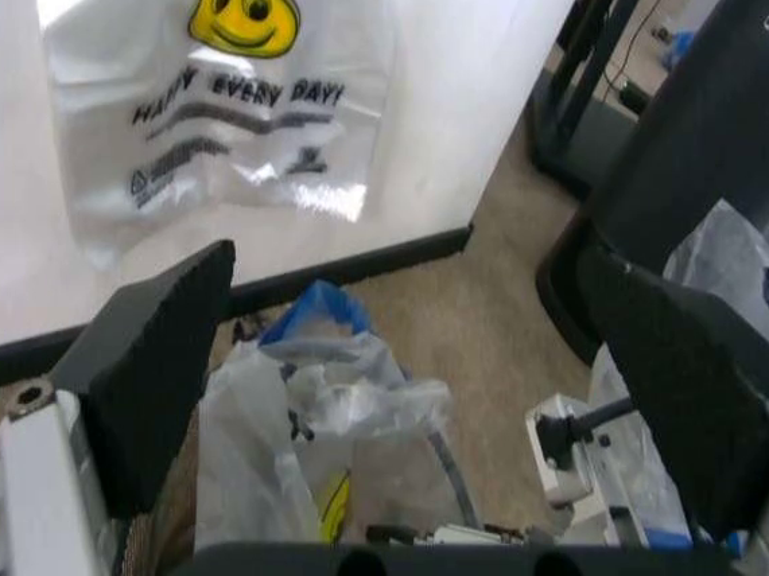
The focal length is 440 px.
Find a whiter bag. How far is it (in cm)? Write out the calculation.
Location: (222, 70)
Endpoints: (55, 107), (391, 59)
Span in pixels = sqrt((391 - 55)^2 + (107 - 59)^2) = 339 px
True span ≈ 29.1 cm
Depth = focal length * true span / span in pixels = 440 * 29.1 / 339 = 37.8 cm
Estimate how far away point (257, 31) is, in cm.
39.3
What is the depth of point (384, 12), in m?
0.415
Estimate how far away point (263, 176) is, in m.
0.479
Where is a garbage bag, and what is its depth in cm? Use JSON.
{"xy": [323, 447], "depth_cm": 32.3}
